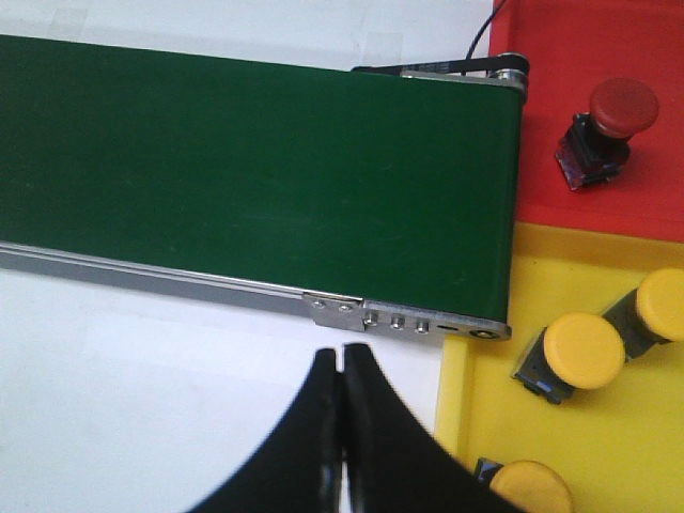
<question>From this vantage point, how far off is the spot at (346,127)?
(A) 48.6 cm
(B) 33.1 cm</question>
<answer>B</answer>
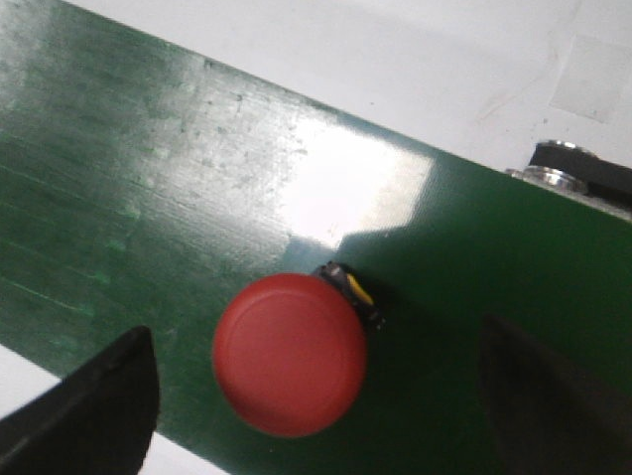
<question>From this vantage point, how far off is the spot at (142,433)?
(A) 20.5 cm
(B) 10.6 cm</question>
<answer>B</answer>
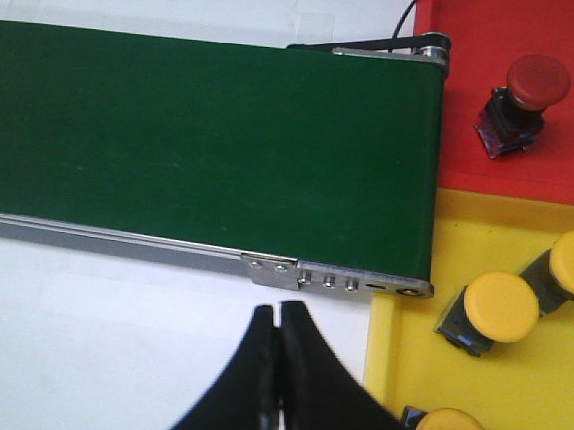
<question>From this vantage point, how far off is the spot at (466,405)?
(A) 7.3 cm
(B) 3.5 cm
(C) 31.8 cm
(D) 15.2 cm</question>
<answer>C</answer>
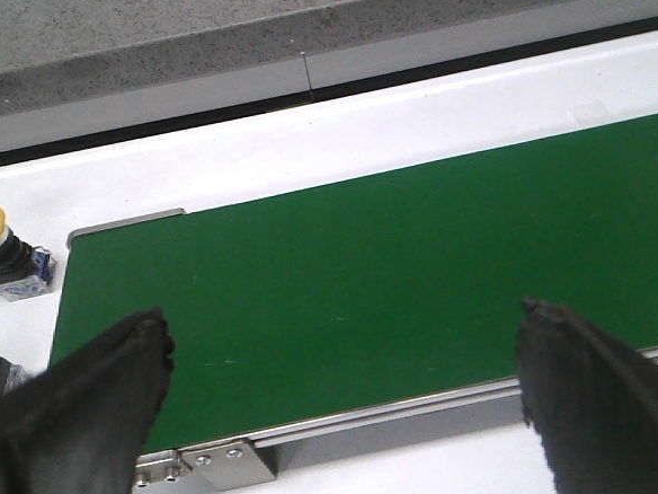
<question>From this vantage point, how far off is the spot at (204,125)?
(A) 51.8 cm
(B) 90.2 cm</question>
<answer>A</answer>
